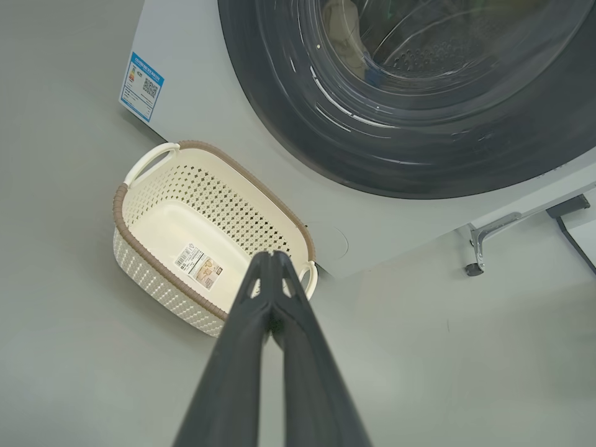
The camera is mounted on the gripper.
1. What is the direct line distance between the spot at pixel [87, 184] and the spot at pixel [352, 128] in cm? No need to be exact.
43 cm
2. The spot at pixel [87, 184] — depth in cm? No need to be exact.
47 cm
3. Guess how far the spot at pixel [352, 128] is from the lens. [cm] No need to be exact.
42 cm
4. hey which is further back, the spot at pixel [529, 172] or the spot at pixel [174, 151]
The spot at pixel [174, 151]
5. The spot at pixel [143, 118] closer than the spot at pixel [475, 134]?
No
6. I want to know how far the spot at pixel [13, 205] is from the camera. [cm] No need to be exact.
40 cm
